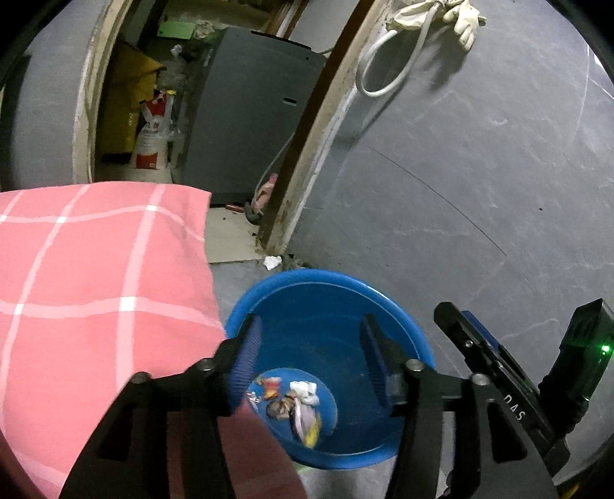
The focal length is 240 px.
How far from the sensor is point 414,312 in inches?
23.95

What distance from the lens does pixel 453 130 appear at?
454 millimetres

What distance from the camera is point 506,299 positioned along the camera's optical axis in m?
0.395

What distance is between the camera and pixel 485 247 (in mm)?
437

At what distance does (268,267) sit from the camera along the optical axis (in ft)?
2.975

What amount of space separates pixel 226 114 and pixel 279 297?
83.0cm

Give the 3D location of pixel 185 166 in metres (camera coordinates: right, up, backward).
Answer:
(-0.519, 0.387, -0.836)

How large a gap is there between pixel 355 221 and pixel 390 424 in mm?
632

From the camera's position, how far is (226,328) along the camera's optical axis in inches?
8.88

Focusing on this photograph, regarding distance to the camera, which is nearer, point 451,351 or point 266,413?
point 266,413

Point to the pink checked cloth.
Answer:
(88, 291)

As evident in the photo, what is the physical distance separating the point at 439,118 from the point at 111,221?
0.706 metres

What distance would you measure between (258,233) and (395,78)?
814mm

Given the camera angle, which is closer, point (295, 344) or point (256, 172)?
point (295, 344)

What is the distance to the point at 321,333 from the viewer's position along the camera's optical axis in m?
0.406

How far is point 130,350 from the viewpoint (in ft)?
0.273

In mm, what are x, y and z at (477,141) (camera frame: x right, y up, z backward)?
(412, 286, -409)

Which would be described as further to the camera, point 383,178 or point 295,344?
point 383,178

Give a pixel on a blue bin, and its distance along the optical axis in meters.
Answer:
(399, 329), 0.322 meters

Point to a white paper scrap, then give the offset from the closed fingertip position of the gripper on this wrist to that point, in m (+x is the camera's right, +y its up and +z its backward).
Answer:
(302, 388), offset (-0.012, -0.234, -0.305)
